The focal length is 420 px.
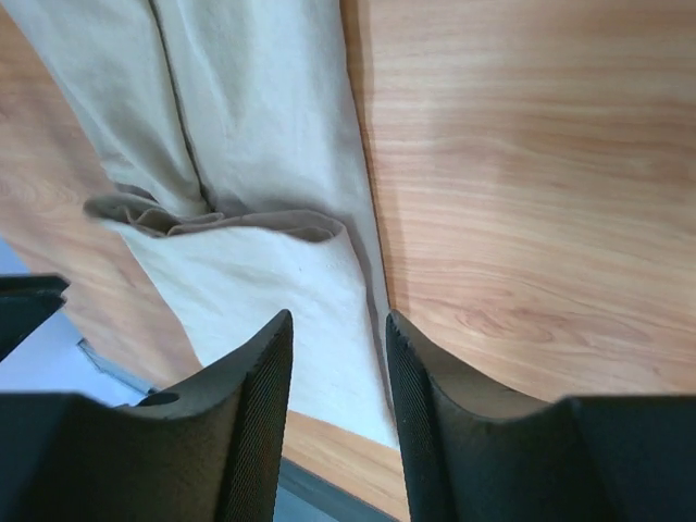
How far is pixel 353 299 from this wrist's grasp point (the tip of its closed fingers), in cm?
7.8

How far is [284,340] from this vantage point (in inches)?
4.82

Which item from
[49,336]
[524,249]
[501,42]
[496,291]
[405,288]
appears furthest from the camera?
[49,336]

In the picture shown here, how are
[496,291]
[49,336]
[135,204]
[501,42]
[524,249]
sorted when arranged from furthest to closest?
[49,336] > [135,204] > [496,291] > [524,249] > [501,42]

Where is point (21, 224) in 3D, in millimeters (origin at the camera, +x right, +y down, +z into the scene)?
(-404, -43, 522)

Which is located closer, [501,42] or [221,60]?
[501,42]

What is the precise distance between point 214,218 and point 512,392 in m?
0.206

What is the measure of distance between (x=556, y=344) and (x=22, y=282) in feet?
1.098

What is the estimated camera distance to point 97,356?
0.788 metres

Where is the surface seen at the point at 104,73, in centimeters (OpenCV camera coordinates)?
(-13.6, -10.6, 23.8)

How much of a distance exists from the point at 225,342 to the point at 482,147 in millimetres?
272

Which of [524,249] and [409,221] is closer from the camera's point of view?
[524,249]

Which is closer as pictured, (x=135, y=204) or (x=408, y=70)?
(x=408, y=70)

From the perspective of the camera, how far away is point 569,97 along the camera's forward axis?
13.1 cm

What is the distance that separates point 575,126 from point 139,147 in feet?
0.732

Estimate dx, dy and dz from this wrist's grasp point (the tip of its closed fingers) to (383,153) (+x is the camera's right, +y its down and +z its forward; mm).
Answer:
(18, -65, 31)

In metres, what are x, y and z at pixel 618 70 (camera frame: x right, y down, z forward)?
(0.079, -0.055, 0.120)

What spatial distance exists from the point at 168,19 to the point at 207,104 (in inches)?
1.61

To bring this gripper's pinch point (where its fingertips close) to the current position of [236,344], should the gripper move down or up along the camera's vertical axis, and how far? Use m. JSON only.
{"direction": "down", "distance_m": 0.049}

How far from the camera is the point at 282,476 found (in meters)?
0.608

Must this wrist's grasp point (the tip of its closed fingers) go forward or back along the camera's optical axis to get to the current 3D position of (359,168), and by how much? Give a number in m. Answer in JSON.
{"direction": "forward", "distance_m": 0.040}

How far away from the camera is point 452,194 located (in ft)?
0.572

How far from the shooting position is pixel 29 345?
730 mm

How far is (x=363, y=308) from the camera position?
23.1cm

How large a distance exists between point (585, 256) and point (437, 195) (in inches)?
2.43

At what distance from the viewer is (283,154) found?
0.207m

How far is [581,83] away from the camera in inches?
4.98
